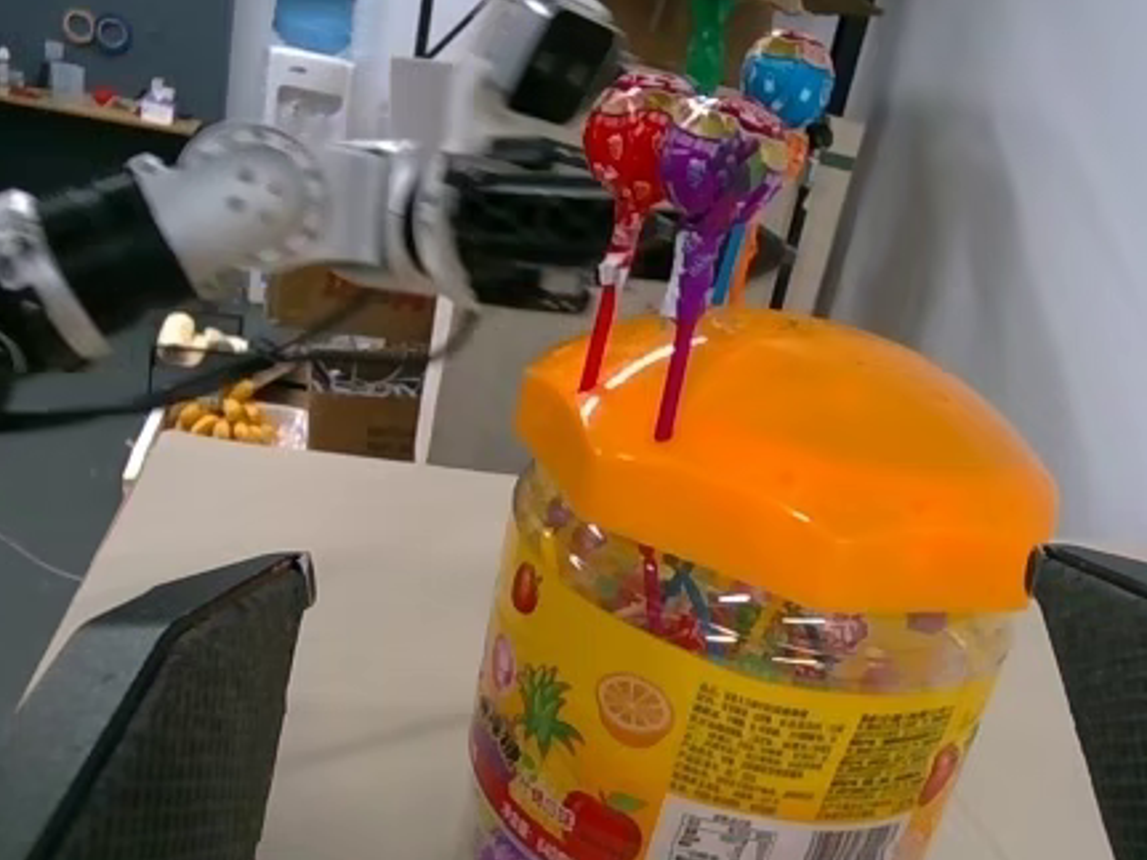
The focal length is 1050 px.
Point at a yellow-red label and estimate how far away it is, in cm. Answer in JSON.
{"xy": [717, 800], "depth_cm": 24.7}
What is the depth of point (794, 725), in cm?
23.8
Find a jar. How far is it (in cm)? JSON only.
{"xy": [746, 645], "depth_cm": 23.3}
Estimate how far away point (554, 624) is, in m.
0.25
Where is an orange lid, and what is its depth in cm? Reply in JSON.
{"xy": [836, 475], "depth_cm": 23.1}
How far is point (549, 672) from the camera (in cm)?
25.8
